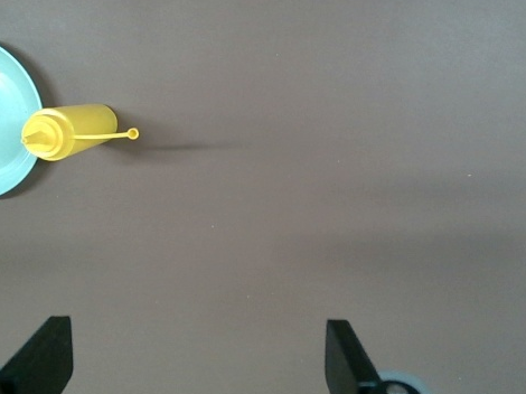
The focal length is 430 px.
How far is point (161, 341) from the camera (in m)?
0.58
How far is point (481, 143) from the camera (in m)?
0.52
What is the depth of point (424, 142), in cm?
52.2
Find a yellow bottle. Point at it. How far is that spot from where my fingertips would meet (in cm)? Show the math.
Where the fingertips would meet: pixel (202, 328), depth ~ 16.4 cm
Yellow bottle: pixel (74, 132), depth ~ 39.7 cm
Forward = object depth - fingertip depth = 39.7 - 16.4 = 23.3 cm
Right of the fingertips ~ -13.3 cm
Down from the fingertips ~ -9.5 cm
Straight-line distance = sqrt(forward**2 + right**2 + down**2) = sqrt(23.3**2 + (-13.3)**2 + (-9.5)**2) = 28.5 cm
